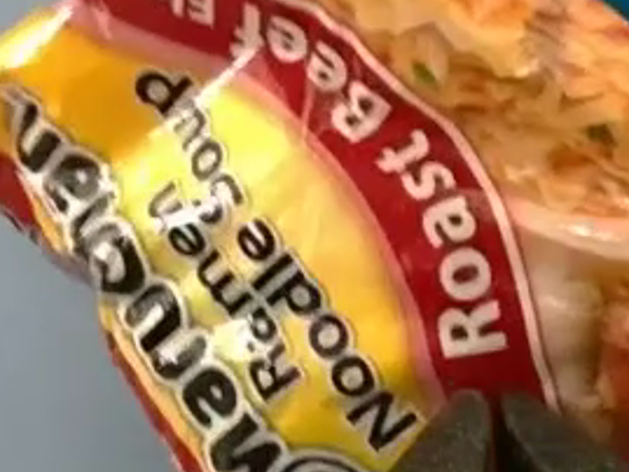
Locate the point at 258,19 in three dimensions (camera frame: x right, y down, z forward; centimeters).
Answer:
(-0.8, -3.2, 11.7)

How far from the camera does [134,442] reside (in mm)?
162

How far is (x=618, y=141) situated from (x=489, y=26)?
24 millimetres

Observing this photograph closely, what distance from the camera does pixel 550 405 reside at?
10.3 cm

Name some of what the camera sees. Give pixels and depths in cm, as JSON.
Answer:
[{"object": "beef packet", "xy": [417, 237], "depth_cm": 10.7}]

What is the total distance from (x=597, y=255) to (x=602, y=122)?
1.8 cm

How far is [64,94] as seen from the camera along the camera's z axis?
12.6cm

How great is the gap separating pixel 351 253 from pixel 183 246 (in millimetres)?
26

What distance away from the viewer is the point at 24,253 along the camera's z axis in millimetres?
195

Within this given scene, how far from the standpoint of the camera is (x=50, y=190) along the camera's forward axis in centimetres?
12.8

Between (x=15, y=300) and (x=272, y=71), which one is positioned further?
(x=15, y=300)

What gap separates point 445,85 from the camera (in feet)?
0.349

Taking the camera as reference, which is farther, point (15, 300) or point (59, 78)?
point (15, 300)

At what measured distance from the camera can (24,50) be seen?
0.129 meters

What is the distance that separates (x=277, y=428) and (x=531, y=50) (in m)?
0.066

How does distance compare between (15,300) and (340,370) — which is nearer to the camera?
(340,370)

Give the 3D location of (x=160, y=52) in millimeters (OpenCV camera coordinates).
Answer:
(-23, -28, 122)

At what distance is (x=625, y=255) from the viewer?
0.324ft
